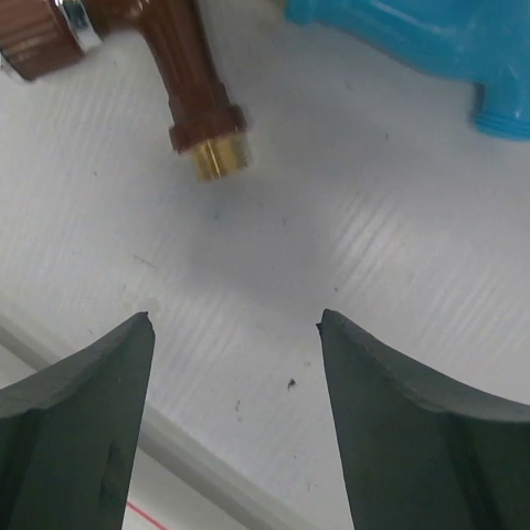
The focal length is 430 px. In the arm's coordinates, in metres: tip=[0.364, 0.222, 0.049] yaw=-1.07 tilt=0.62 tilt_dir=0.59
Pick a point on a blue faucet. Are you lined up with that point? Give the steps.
Blue faucet: pixel (488, 43)
Going straight down, the gripper lands at: (243, 290)
Error right in the image ≈ 0.079 m
Error up in the image ≈ 0.090 m
Image right, in the arm's axes = (cos(yaw), sin(yaw)) = (cos(-1.07), sin(-1.07)) = (0.480, -0.877)
Image up, in the arm's axes = (-sin(yaw), cos(yaw)) = (0.877, 0.480)
Move = error right · image right + error up · image up = 0.079 · (0.480, -0.877) + 0.090 · (0.877, 0.480) = (0.117, -0.026) m
Target = tip + move = (0.364, 0.222) + (0.117, -0.026) = (0.481, 0.196) m
Distance to move = √(0.117² + (-0.026)²) = 0.120 m
Lined up (within 0.02 m)? 0.120 ≥ 0.02, so no
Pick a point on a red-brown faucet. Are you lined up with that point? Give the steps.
Red-brown faucet: pixel (30, 39)
Going straight down, the gripper lands at: (243, 290)
Error right in the image ≈ -0.063 m
Error up in the image ≈ 0.091 m
Image right, in the arm's axes = (cos(yaw), sin(yaw)) = (cos(-1.07), sin(-1.07)) = (0.480, -0.877)
Image up, in the arm's axes = (-sin(yaw), cos(yaw)) = (0.877, 0.480)
Move = error right · image right + error up · image up = -0.063 · (0.480, -0.877) + 0.091 · (0.877, 0.480) = (0.050, 0.099) m
Target = tip + move = (0.364, 0.222) + (0.050, 0.099) = (0.414, 0.321) m
Distance to move = √(0.050² + 0.099²) = 0.111 m
Lined up (within 0.02 m)? 0.111 ≥ 0.02, so no
